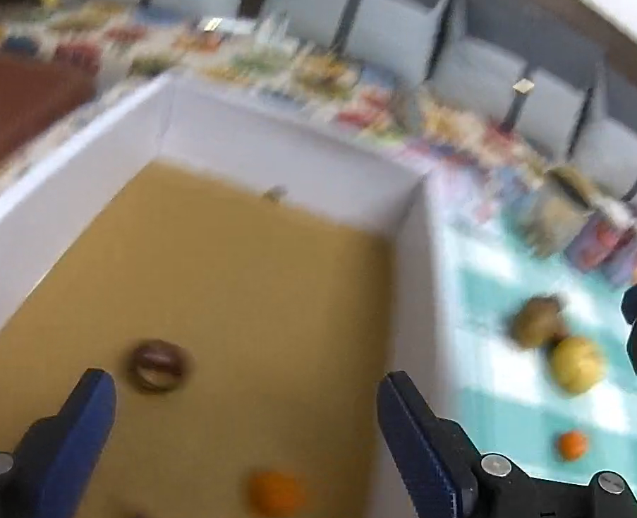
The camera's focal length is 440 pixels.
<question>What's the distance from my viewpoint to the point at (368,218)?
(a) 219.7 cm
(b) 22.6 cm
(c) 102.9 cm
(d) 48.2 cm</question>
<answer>(d)</answer>
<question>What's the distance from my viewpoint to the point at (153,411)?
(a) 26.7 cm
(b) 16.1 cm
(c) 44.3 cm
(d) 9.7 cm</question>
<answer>(a)</answer>
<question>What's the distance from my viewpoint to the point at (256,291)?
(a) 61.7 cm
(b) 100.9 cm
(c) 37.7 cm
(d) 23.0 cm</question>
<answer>(c)</answer>
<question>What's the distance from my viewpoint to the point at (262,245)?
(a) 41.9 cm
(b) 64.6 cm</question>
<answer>(a)</answer>
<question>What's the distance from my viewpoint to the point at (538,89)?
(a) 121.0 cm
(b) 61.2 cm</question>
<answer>(a)</answer>
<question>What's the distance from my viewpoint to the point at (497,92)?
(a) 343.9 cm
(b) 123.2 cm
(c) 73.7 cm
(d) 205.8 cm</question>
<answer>(b)</answer>
